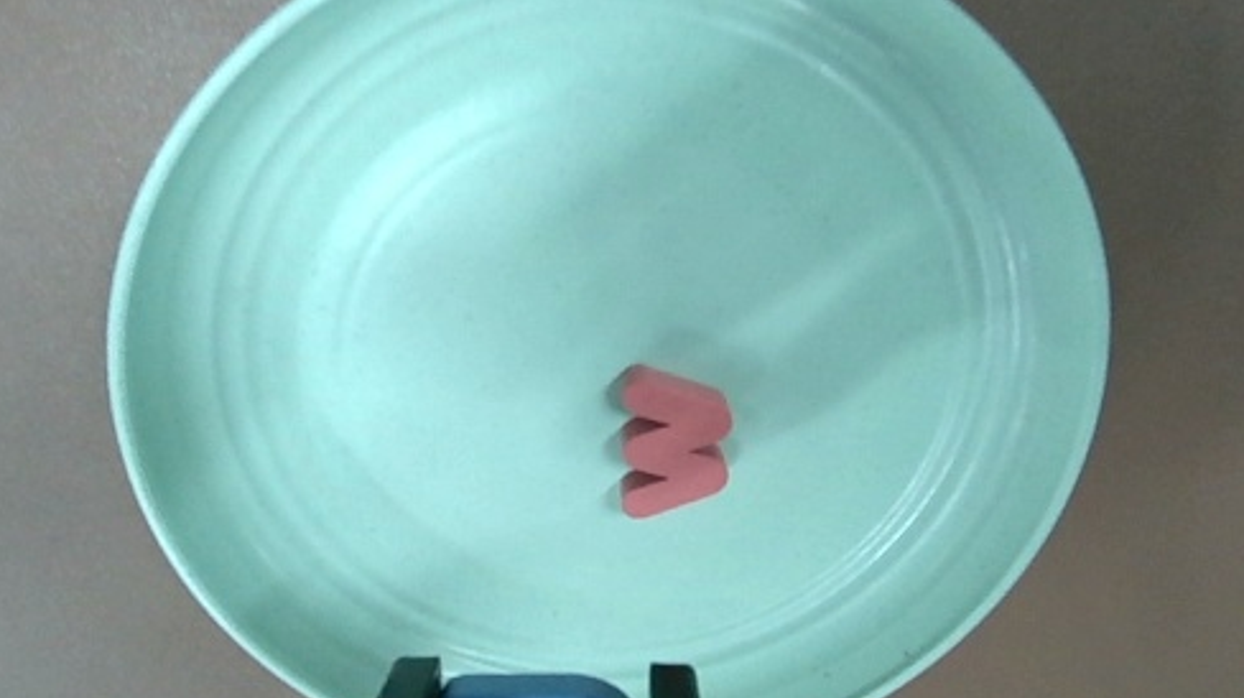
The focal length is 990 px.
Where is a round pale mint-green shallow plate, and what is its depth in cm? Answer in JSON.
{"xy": [572, 138], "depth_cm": 19.3}
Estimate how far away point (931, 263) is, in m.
0.20
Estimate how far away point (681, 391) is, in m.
0.22
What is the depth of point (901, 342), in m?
0.21
